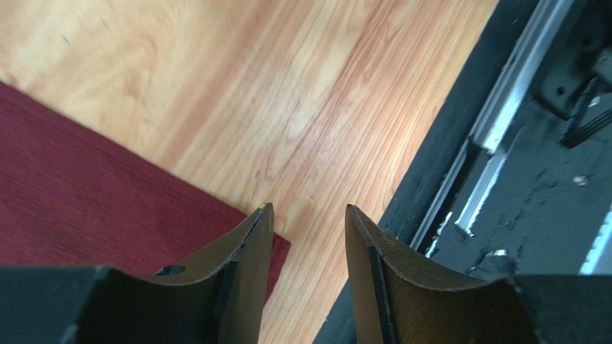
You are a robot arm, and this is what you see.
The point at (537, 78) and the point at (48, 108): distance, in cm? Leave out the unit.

29.6

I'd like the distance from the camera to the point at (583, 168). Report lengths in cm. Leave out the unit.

22.2

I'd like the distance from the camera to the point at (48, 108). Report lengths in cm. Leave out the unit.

15.3

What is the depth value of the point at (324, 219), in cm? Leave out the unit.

18.9

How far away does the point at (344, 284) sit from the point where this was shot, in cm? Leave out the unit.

19.8

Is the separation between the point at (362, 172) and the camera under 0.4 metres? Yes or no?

Yes.

